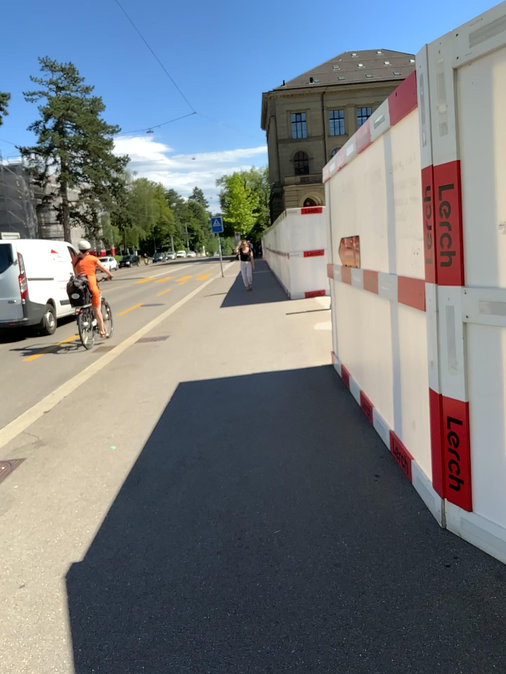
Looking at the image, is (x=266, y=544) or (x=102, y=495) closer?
(x=266, y=544)

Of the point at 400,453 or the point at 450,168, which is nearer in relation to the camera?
the point at 450,168

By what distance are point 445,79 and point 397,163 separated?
81 cm

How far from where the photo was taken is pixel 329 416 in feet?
14.8

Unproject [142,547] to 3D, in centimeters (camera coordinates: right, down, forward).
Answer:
(-54, 102, 272)

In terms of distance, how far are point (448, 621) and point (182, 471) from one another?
1.98 metres

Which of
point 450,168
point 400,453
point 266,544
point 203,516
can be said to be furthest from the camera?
point 400,453

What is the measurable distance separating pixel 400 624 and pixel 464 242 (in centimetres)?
147

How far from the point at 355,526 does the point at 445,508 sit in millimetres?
427

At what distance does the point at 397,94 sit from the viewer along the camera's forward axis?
2879 mm

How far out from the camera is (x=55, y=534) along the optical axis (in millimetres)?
2934

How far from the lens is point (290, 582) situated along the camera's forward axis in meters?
2.32

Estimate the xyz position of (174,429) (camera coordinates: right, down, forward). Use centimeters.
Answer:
(-63, 75, 448)

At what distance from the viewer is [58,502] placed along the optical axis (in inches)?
130

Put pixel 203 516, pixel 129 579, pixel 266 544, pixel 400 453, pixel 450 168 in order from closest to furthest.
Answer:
1. pixel 450 168
2. pixel 129 579
3. pixel 266 544
4. pixel 203 516
5. pixel 400 453

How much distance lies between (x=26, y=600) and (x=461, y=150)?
2.58 m

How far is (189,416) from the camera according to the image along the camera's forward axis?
189 inches

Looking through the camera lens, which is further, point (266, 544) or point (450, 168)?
point (266, 544)

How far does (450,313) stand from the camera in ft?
7.94

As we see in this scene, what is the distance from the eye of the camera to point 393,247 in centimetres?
320

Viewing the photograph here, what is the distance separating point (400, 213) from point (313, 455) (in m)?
1.64

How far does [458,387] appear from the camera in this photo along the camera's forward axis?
2.43 meters

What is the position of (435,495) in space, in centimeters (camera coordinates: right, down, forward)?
(88, 78, 274)
